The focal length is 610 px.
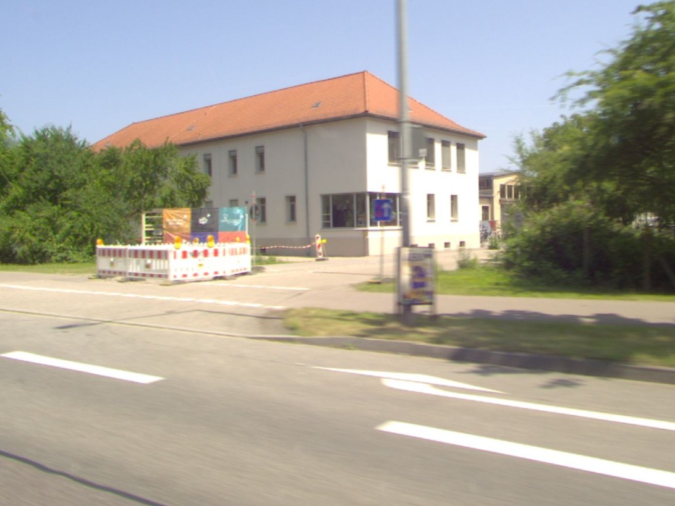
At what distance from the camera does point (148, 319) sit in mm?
11541

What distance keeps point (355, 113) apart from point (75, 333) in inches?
1127

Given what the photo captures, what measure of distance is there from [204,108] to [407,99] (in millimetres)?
51779

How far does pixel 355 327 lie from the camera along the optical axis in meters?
9.34

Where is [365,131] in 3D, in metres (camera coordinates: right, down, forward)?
(1.76, -7.09, 36.43)

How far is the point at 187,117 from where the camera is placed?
57670 mm

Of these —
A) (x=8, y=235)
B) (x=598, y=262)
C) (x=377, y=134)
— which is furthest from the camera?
(x=377, y=134)

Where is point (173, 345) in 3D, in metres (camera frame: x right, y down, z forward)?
(-2.29, 1.25, 8.82)

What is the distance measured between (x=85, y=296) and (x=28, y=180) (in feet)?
66.4

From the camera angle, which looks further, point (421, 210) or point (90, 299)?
point (421, 210)

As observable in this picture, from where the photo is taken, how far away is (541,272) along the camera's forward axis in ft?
60.8

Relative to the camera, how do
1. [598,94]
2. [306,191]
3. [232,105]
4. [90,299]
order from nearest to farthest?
[598,94]
[90,299]
[306,191]
[232,105]

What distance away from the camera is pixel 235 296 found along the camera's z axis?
590 inches

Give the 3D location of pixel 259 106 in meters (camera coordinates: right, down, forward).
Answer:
(-6.23, -11.45, 49.61)

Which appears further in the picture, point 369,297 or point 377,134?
point 377,134

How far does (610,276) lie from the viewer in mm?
16257

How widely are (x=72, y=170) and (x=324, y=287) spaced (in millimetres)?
21285

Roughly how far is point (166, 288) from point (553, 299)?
1025cm

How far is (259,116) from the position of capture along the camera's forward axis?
46.9m

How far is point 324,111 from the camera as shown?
4079cm

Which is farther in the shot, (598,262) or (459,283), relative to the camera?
(598,262)

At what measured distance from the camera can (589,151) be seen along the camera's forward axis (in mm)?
14463

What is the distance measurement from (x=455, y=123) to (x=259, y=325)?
3816 centimetres
